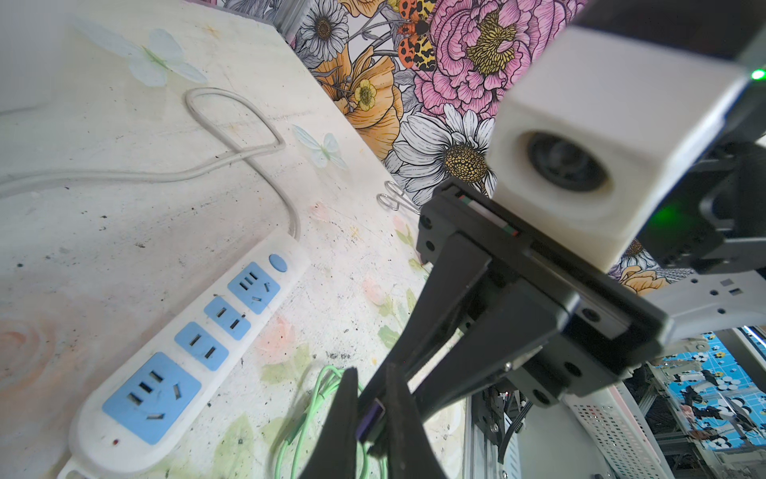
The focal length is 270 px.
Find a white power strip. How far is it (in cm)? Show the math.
Position in the image: (187, 356)
Opposite edges: (154, 336), (212, 396)
Apparent span = sqrt((212 - 154)^2 + (396 - 336)^2) = 83 px
Real span ≈ 5.1 cm
Distance from the camera = focal length * real span / apparent span = 270 * 5.1 / 83 = 16.6 cm
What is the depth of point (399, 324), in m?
0.386
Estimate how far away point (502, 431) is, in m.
0.404
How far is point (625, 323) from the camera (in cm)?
10.0
